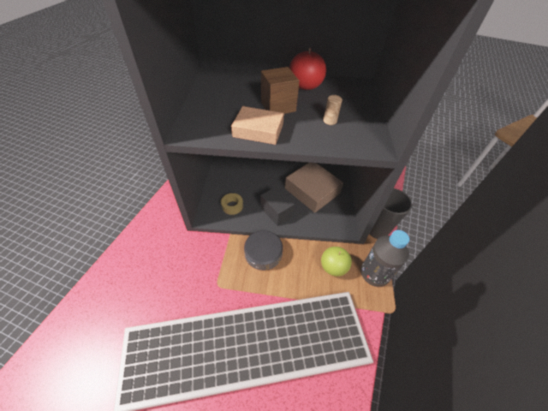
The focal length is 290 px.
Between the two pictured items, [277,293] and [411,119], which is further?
[277,293]

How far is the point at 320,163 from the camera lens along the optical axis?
0.82m

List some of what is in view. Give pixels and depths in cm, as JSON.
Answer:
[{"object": "can", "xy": [263, 250], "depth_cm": 61.2}, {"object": "bottle", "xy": [385, 259], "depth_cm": 52.9}, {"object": "block", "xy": [279, 90], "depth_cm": 50.1}, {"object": "cylinder", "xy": [332, 110], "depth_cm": 50.2}]

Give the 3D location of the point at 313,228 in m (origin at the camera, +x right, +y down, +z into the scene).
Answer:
(0.094, 0.054, 0.677)

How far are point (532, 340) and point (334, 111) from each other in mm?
581

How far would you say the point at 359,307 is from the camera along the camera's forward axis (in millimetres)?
577

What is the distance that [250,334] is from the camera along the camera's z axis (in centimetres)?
52.2

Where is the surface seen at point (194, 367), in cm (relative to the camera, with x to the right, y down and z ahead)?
(-13.4, 27.5, 48.6)

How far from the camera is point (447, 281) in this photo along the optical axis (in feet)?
3.21

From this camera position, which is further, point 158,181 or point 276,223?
point 158,181

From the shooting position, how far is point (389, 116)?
1.727 feet

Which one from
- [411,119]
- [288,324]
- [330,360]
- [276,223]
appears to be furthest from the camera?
[276,223]

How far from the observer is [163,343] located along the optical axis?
508mm

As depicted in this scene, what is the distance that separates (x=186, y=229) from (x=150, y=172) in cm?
155.8

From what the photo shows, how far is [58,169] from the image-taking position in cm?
204.3

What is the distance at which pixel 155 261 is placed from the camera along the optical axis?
62.7cm

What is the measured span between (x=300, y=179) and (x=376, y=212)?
8.43 inches

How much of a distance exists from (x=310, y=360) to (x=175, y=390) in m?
0.23
